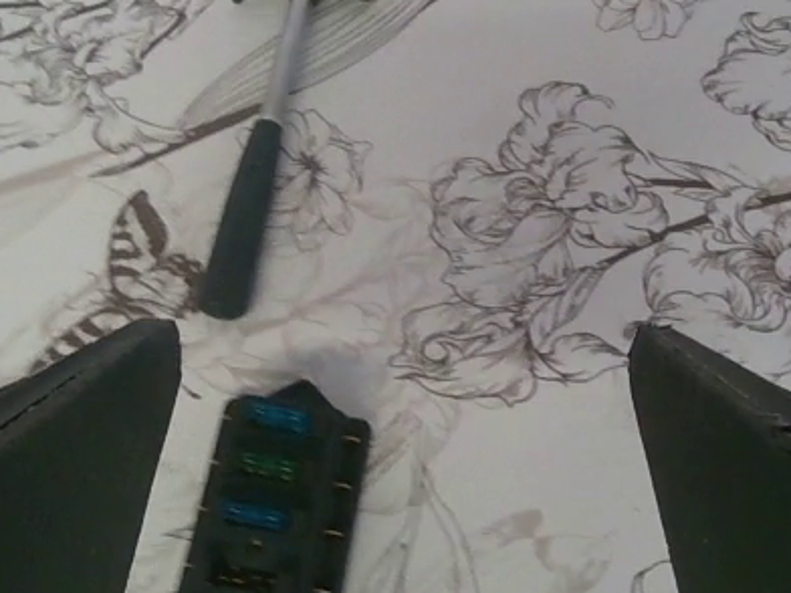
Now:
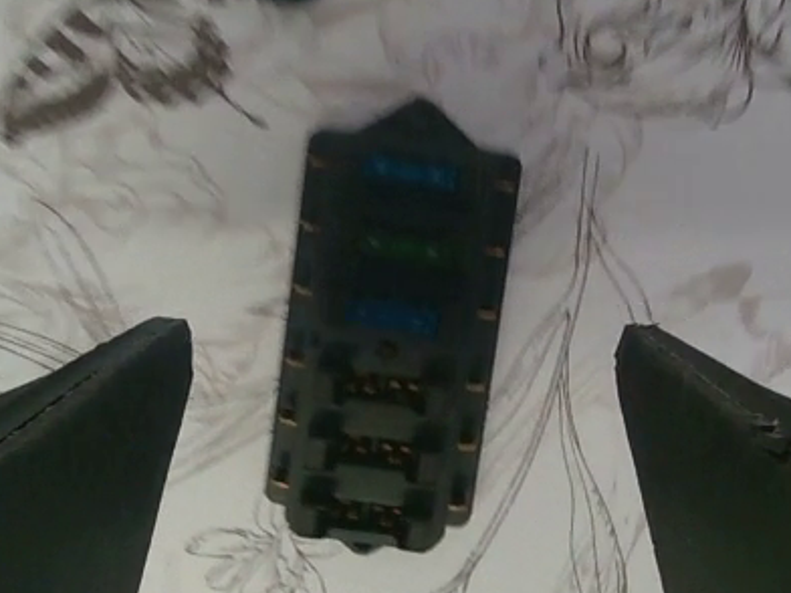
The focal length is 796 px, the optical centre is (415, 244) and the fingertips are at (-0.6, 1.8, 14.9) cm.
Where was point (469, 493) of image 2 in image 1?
out of view
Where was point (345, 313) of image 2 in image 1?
[223, 512]
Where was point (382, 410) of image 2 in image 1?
out of view
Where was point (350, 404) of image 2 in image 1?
[221, 589]
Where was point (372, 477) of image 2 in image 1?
out of view
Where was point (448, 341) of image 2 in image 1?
[296, 539]
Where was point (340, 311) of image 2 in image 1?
[223, 517]
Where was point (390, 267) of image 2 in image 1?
[258, 479]
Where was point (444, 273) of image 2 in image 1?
[299, 490]
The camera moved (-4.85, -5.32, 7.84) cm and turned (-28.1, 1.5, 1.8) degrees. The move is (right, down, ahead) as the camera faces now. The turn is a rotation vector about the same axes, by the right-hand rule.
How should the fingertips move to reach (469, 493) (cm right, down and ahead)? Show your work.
Same point in image 1: out of view, so can't triangulate
Depth by eye ≈ 19.7 cm
Right of the camera = (x - centre x) * depth / focal length = (469 - 415) * 19.7 / 796 = 1.3 cm
Down from the camera = (y - centre y) * depth / focal length = (493 - 244) * 19.7 / 796 = 6.2 cm
From the fingertips = (right, down, depth) - fingertips = (1.3, 6.2, 19.7) - (-0.6, 1.8, 14.9) = (1.9, 4.4, 4.8) cm
Is that point where the fingertips would close? no
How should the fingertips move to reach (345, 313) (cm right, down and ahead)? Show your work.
Same point in image 1: (223, 512)
Lens distortion: small
Without the rotation = (223, 512) rotated by (28.1, -1.5, -1.8) degrees = (211, 117)
Disparity in y = 117 - 313 = -196 px
Pixels from centre = 117 - 244 = -127 px
Depth = (focal length * move down - pixels from centre * move ahead) / disparity = (796 * (-5.32) - (-127) * 7.84) / (-196) = (-4234.72 - (-995.68)) / (-196) = -3239.04 / (-196) = 16.5 cm
Right of the camera = (x - centre x) * depth / focal length = (345 - 415) * 16.5 / 796 = -1.5 cm
Down from the camera = (y - centre y) * depth / focal length = (313 - 244) * 16.5 / 796 = 1.4 cm
From the fingertips = (right, down, depth) - fingertips = (-1.5, 1.4, 16.5) - (-0.6, 1.8, 14.9) = (-0.9, -0.4, 1.6) cm
Is that point where the fingertips would close? maybe
